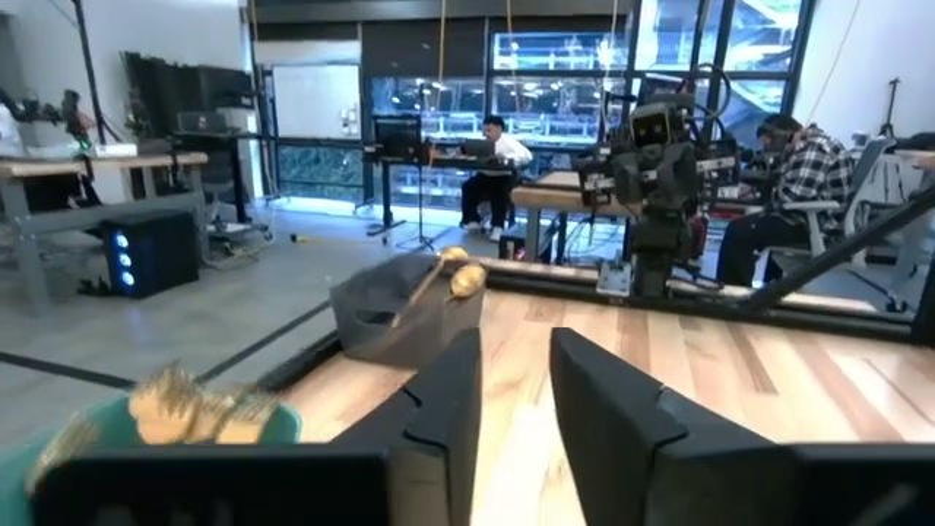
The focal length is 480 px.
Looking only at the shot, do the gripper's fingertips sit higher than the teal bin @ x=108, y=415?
yes
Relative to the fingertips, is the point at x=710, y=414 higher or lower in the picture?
lower
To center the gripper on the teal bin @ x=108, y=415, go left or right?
left
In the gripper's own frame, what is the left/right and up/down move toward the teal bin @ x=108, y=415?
left: 25.3 cm, down: 14.4 cm
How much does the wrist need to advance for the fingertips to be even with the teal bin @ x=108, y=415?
16.2 cm
